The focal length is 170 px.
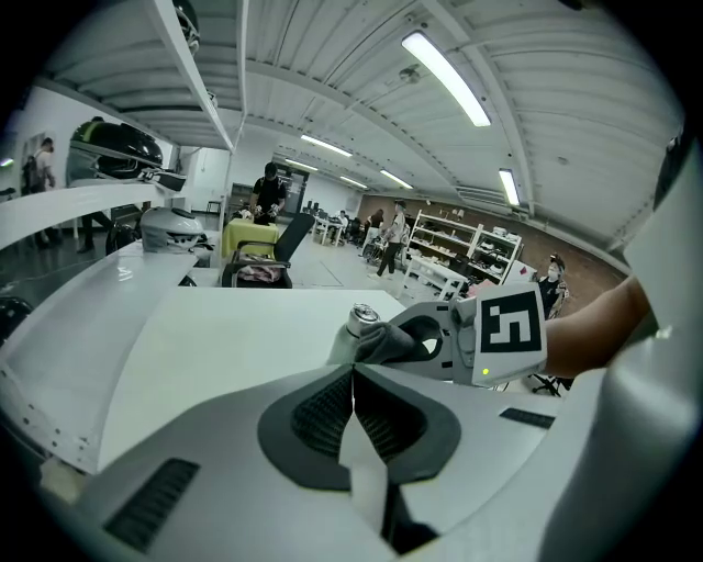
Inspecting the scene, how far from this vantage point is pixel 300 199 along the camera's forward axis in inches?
195.30

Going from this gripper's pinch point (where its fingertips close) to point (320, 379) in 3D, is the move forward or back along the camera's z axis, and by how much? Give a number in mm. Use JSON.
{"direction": "back", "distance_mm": 31}

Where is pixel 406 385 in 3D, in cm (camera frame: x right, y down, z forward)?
(2.7, 5.0, 7.0)

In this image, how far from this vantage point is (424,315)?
202 millimetres

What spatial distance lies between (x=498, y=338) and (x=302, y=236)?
3.726 feet

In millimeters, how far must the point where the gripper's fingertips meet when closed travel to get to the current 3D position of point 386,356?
85

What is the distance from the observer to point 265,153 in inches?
153.11

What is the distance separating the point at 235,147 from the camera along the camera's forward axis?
3.850 feet

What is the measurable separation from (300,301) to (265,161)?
5.594m

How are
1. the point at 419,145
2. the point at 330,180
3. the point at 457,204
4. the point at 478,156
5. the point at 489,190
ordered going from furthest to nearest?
the point at 330,180
the point at 457,204
the point at 489,190
the point at 419,145
the point at 478,156

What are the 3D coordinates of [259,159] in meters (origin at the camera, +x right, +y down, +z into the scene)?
(-2.659, -3.609, 3.915)

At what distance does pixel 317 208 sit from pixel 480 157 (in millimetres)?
4380

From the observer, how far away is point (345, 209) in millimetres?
5262

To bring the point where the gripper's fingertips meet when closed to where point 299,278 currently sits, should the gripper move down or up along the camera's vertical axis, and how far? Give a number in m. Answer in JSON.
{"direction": "up", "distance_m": 0.103}

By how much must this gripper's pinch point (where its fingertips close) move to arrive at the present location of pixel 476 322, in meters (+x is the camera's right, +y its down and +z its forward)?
(0.112, -0.015, 0.024)

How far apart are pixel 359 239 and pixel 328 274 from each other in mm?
2742

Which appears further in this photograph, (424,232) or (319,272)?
(424,232)

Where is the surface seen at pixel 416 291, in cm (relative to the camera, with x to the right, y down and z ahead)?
(145.6, 21.8, 346.9)

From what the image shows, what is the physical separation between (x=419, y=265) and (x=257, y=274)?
2598mm

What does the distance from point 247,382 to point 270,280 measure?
1.018m

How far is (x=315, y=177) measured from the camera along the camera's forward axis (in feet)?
15.716

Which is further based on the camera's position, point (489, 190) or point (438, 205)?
point (438, 205)

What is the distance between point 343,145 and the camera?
3616 millimetres

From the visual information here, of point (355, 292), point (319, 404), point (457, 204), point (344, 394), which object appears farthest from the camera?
point (457, 204)

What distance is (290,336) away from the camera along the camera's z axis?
354 millimetres

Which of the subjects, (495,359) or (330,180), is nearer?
(495,359)

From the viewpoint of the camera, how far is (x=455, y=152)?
230.6 cm
